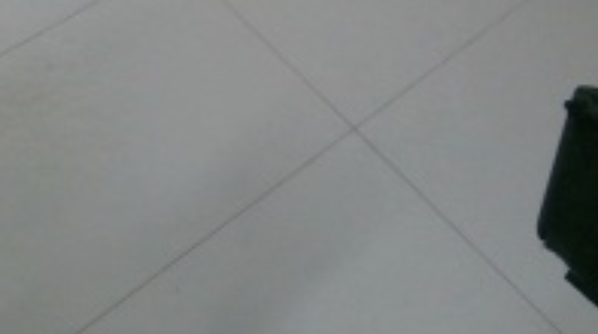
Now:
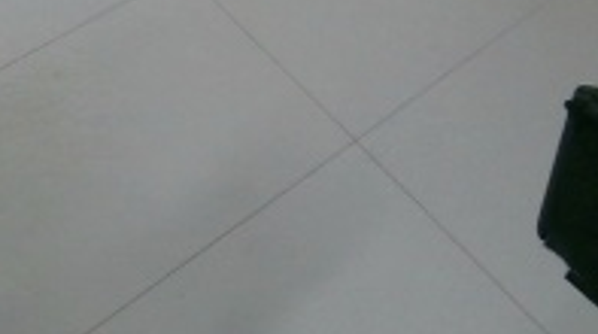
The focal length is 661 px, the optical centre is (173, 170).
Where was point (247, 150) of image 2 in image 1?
[245, 140]
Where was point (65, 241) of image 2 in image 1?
[61, 235]
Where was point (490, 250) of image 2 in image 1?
[492, 238]
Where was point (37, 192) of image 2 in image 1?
[32, 186]
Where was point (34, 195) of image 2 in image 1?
[29, 189]
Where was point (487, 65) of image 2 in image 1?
[488, 49]
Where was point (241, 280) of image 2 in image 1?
[240, 273]
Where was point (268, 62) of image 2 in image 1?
[265, 49]
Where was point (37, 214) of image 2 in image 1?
[33, 208]
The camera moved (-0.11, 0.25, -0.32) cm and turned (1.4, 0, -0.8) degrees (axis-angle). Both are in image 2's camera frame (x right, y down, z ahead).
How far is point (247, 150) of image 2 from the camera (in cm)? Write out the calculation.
Match in image 1: (245, 140)
Lens distortion: small
With the camera's turn undone = (245, 140) rotated by (-1.4, 0, 0.8) degrees = (245, 157)
Shift in y = 157 - 150 = 7 px, too small to triangulate
Depth by eye ≈ 21.5 cm
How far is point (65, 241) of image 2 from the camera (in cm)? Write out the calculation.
Match in image 1: (61, 235)
Lens distortion: small
With the camera's turn undone = (61, 235) rotated by (-1.4, 0, 0.8) degrees = (60, 250)
Shift in y = 250 - 241 = 9 px, too small to triangulate
Depth by eye ≈ 19.8 cm
